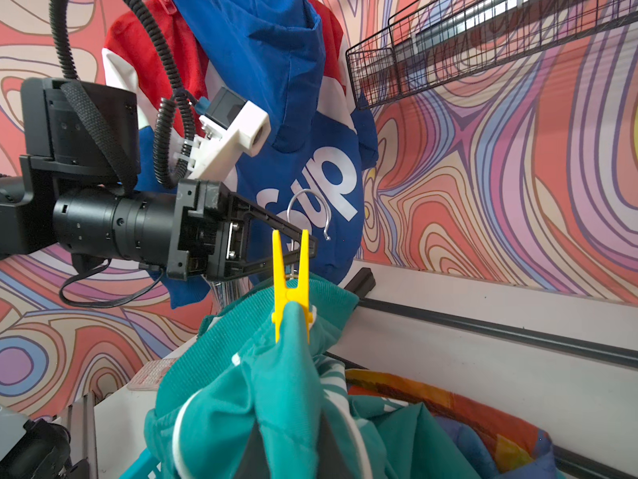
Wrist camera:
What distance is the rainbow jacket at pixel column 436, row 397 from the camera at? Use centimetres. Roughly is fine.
about 25 cm

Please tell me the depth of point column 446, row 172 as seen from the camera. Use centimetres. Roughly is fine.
about 61 cm

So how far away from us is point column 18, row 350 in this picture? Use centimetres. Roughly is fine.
about 48 cm

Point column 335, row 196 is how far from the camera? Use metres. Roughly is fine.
about 0.47 m

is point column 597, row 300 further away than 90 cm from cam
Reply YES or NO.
NO

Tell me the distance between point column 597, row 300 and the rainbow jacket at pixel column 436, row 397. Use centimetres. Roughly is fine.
about 45 cm

